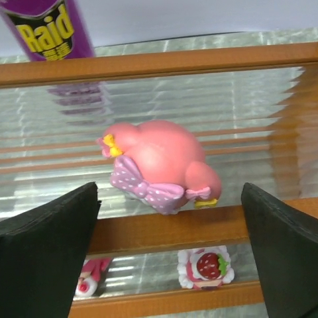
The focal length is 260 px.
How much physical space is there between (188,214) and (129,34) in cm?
38.1

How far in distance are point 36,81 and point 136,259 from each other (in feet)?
0.652

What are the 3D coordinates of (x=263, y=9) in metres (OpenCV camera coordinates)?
(0.173, -0.248, 0.414)

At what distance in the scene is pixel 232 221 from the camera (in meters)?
0.141

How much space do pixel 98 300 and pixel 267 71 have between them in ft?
0.831

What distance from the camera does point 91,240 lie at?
0.142 meters

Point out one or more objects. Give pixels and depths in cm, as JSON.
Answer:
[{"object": "pink toy", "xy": [87, 281], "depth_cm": 25.2}, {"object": "purple bow", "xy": [131, 177], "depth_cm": 10.4}, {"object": "strawberry toy", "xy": [203, 267], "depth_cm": 21.2}, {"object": "purple Raid spray can", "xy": [51, 26], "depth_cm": 22.2}]

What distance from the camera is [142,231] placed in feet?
0.464

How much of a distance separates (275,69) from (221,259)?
6.27 inches

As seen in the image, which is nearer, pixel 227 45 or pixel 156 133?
pixel 156 133

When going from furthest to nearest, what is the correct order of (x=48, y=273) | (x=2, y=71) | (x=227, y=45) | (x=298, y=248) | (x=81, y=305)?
(x=227, y=45) > (x=81, y=305) > (x=2, y=71) > (x=48, y=273) > (x=298, y=248)

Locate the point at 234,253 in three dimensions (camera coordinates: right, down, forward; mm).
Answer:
(83, 104, 280)

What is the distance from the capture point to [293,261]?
8.1 centimetres

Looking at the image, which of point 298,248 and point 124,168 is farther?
point 124,168

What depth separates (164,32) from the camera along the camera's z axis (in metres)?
0.436

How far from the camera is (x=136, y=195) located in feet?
0.348

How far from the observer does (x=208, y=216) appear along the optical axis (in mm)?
143

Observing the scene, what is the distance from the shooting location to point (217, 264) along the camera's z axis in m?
0.210
